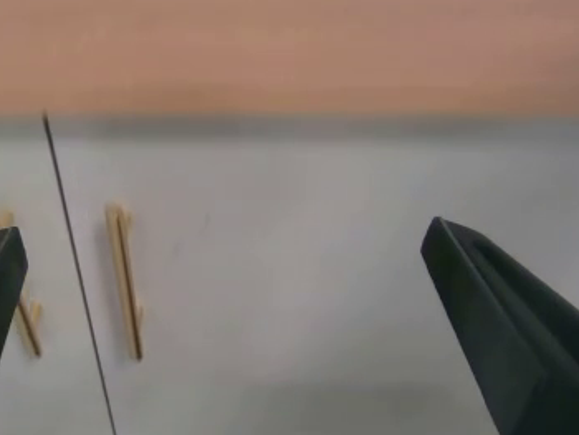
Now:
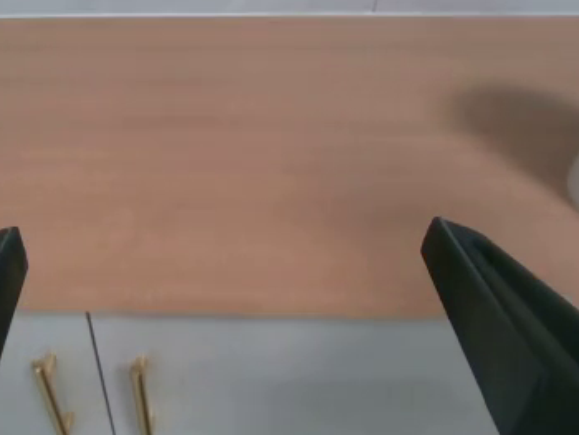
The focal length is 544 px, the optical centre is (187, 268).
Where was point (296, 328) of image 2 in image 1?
[326, 141]
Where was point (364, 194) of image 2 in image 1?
[403, 12]
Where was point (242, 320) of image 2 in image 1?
[253, 127]
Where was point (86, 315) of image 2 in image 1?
[45, 124]
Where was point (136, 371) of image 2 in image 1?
[115, 224]
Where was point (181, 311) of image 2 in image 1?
[172, 106]
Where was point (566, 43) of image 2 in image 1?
out of view
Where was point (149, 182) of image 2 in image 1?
[134, 4]
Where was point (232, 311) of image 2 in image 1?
[241, 105]
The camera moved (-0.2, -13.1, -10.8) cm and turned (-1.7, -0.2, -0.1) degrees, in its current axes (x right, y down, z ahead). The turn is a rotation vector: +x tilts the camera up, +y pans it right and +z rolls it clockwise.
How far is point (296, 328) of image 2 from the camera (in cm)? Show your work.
In image 1: (326, 141)
Lens distortion: small
With the camera's turn undone = (326, 141) rotated by (1.7, 0.2, 0.1) degrees = (329, 124)
Disparity in y = 124 - 328 = -204 px
Pixels from centre = 124 - 268 = -144 px
Depth = (focal length · move down - pixels from centre · move ahead) / disparity = (544 · (-13.1) - (-144) · (-10.8)) / (-204) = (-7126.4 - 1555.2) / (-204) = -8681.6 / (-204) = 42.6 cm
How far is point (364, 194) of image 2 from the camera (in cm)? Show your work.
In image 1: (403, 12)
Lens distortion: small
With the camera's turn undone = (403, 12) rotated by (1.7, 0.2, 0.1) degrees = (409, -8)
Disparity in y = -8 - 194 = -202 px
Pixels from centre = -8 - 268 = -276 px
Depth = (focal length · move down - pixels from centre · move ahead) / disparity = (544 · (-13.1) - (-276) · (-10.8)) / (-202) = (-7126.4 - 2980.8) / (-202) = -10107.2 / (-202) = 50.0 cm
